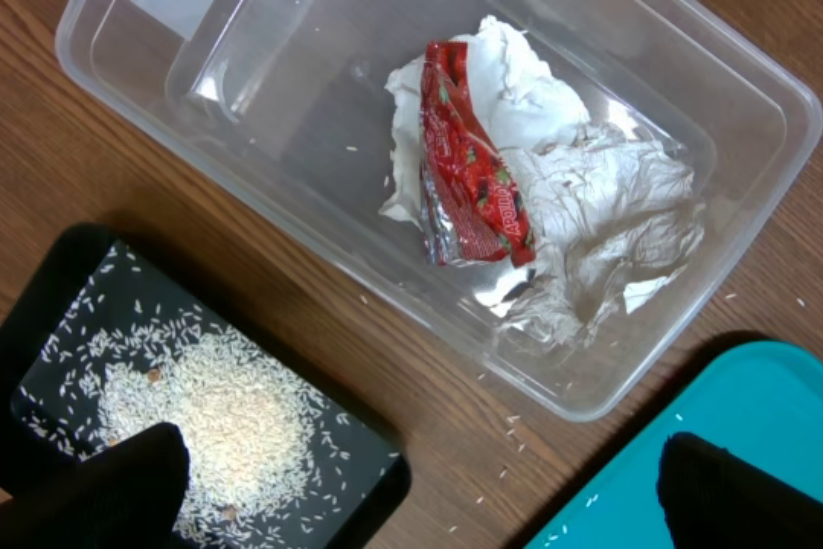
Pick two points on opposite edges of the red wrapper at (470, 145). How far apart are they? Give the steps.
True size: about 12.2 cm
Endpoints: (461, 42), (481, 260)
Size in the image = sqrt((481 - 461)^2 + (260 - 42)^2) = 219 px
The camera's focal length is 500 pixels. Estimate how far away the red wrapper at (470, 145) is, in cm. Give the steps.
Depth = focal length * true size / size in the image = 500 * 12.2 / 219 = 27.9 cm
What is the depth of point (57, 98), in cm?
33.3
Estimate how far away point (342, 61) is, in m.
0.320
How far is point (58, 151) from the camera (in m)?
0.337
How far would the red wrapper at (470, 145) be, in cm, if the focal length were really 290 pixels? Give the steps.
Depth = focal length * true size / size in the image = 290 * 12.2 / 219 = 16.2 cm
